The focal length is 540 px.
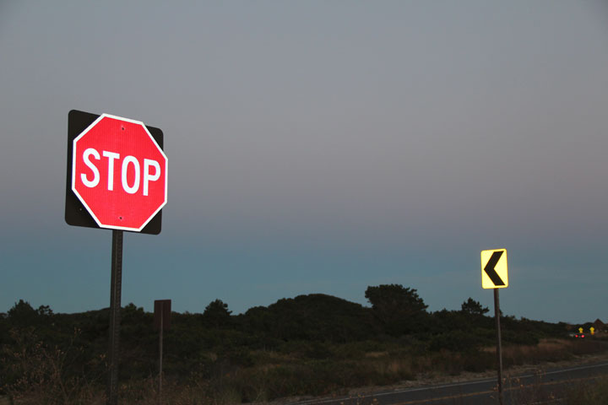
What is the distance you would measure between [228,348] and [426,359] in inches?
398

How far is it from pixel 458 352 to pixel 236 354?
39.1 feet

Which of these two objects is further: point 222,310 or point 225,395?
point 222,310

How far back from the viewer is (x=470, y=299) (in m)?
56.3

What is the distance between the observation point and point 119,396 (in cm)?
795

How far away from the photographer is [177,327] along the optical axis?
98.8 ft

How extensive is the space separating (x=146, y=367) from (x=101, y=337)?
6752mm

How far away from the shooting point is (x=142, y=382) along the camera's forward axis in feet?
42.2

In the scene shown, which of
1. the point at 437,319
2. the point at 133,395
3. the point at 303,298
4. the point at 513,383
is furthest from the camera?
the point at 303,298

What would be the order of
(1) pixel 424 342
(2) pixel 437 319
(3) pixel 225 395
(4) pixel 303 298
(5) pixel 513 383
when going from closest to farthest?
(3) pixel 225 395 → (5) pixel 513 383 → (1) pixel 424 342 → (2) pixel 437 319 → (4) pixel 303 298

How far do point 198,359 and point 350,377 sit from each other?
22.8 feet

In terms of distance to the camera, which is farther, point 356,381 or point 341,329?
point 341,329

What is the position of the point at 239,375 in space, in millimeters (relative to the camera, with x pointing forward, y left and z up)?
(18250, 2180, -5857)

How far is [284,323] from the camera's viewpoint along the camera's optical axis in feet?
140

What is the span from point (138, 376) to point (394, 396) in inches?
345

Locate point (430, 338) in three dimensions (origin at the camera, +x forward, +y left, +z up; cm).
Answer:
(4078, -952, -1029)

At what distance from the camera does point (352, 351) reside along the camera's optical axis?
3212 centimetres

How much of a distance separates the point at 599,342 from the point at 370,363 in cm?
3119

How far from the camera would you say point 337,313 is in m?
56.2

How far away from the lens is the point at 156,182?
5.17 metres

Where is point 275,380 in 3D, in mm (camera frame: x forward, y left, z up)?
(18344, 960, -6059)

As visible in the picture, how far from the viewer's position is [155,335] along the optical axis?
83.1ft

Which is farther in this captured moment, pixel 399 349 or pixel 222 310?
pixel 222 310
